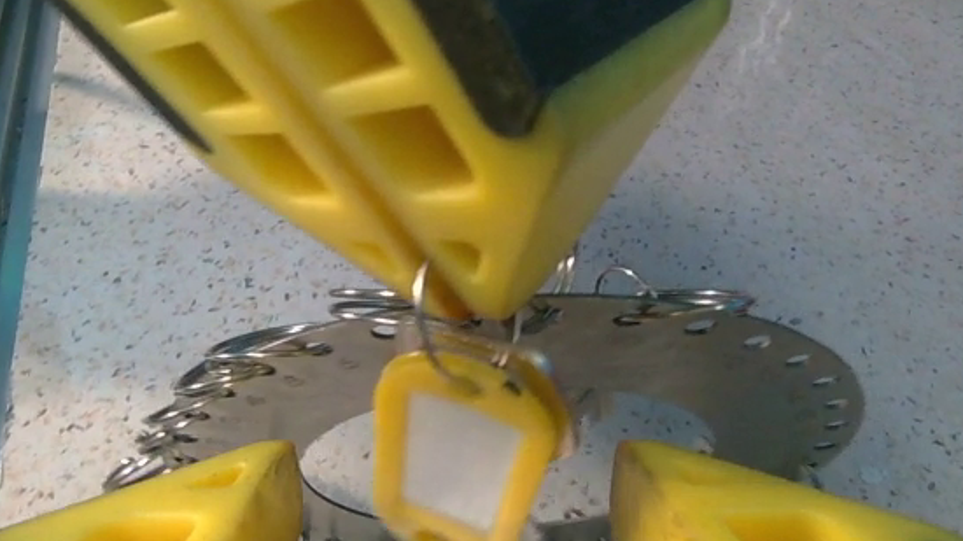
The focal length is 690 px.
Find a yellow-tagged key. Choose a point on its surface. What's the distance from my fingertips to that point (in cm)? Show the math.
Where the fingertips would meet: at (455, 476), depth ≈ 9.3 cm
Yellow-tagged key: at (471, 429), depth ≈ 9.3 cm
Ahead = object depth - fingertip depth = 9.3 - 9.3 = 0.0 cm
Right of the fingertips ≈ 0.2 cm
Down from the fingertips ≈ -0.7 cm
Straight-line distance = √(ahead² + right² + down²) = √(0.0² + 0.2² + (-0.7)²) = 0.7 cm
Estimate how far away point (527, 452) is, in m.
0.09
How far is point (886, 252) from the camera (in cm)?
30.5
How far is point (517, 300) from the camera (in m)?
0.07
